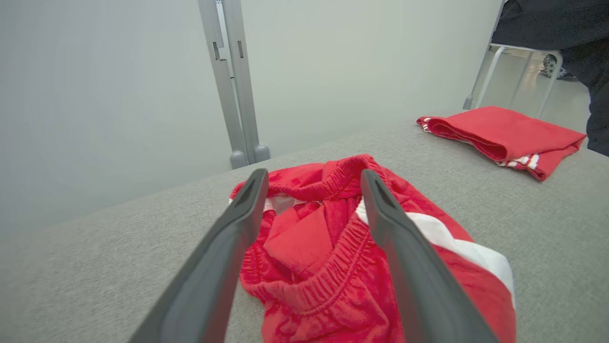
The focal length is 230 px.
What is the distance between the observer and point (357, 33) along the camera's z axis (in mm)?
613

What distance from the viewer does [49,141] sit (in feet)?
1.369

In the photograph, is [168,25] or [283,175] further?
[168,25]

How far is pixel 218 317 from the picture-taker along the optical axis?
0.200 feet

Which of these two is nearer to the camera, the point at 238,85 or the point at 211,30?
the point at 211,30

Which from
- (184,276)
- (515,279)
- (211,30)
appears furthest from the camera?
(211,30)

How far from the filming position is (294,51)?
56.0 centimetres

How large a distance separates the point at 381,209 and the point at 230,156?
579mm

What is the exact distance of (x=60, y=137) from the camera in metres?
0.424

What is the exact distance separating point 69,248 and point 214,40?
0.429 metres

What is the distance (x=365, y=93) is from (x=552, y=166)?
1.651 ft

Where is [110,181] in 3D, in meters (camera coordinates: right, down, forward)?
(-0.434, 0.036, 0.504)

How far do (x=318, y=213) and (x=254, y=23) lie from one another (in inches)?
18.97

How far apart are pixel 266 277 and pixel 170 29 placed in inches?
19.11

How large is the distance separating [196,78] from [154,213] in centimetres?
34.1

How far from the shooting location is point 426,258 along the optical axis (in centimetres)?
6.5

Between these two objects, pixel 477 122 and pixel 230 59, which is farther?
pixel 230 59

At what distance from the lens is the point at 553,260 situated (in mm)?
194

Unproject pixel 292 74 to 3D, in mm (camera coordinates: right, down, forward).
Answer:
(-31, -229, 586)

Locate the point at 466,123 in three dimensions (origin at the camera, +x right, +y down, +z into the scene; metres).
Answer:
(0.260, -0.067, 0.369)

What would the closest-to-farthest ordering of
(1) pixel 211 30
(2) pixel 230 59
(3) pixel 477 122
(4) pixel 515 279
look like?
1. (4) pixel 515 279
2. (3) pixel 477 122
3. (1) pixel 211 30
4. (2) pixel 230 59

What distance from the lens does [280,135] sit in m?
0.658

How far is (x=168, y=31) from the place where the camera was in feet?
1.406
